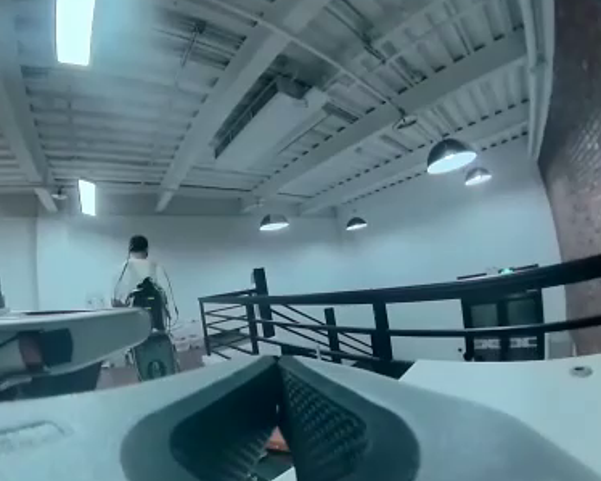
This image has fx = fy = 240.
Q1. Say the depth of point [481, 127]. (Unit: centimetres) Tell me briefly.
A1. The range from the camera to point [481, 127] is 344.0 centimetres.

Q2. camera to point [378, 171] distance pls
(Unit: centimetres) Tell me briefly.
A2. The depth of point [378, 171] is 488.8 centimetres.

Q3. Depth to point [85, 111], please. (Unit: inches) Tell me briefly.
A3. Along the camera's viewing axis, point [85, 111] is 67.6 inches out.

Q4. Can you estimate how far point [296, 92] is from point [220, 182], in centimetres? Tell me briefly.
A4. Taking depth into account, point [220, 182] and point [296, 92] are 263.0 centimetres apart.

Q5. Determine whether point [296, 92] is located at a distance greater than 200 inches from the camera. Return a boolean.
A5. false

